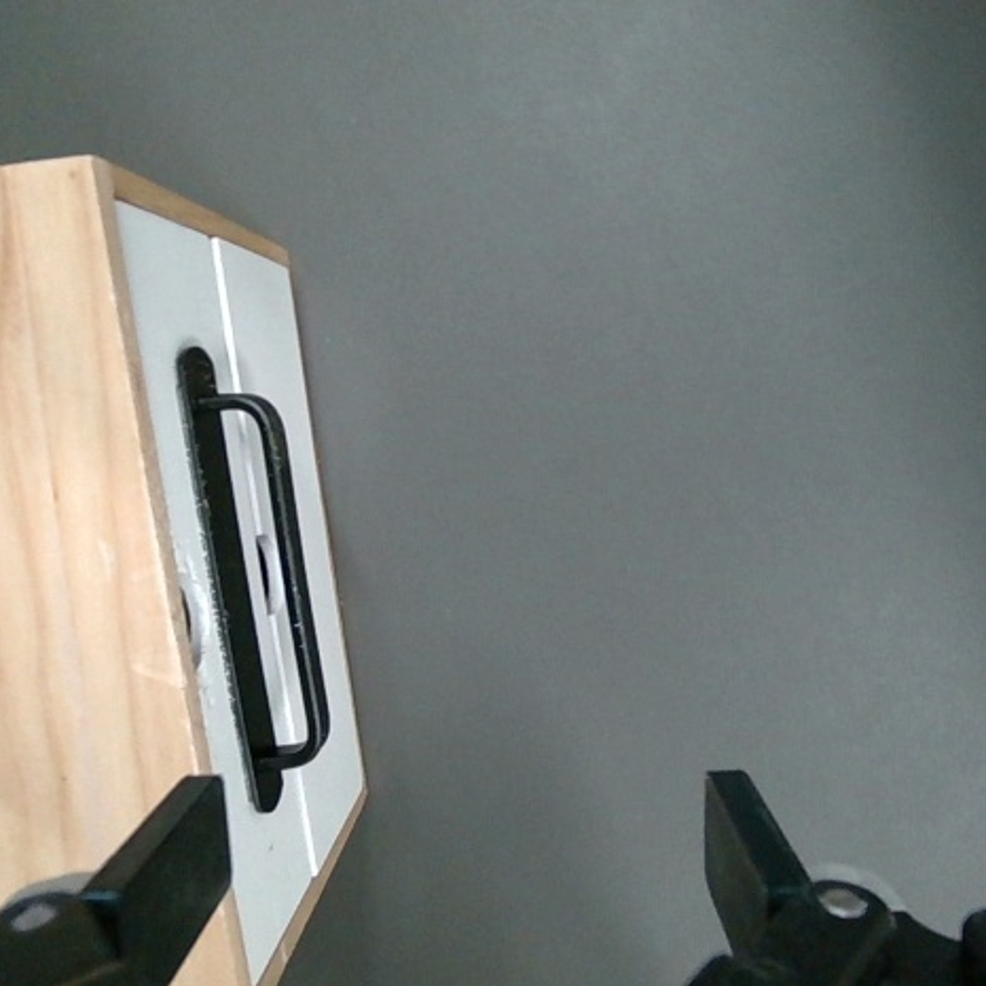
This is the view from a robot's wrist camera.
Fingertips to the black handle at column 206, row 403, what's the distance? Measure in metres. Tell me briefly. roughly 0.237 metres
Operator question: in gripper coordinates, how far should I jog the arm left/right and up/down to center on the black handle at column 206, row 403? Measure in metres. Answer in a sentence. The gripper should go 0.120 metres to the left and 0.094 metres up.
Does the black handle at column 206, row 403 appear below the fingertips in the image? No.
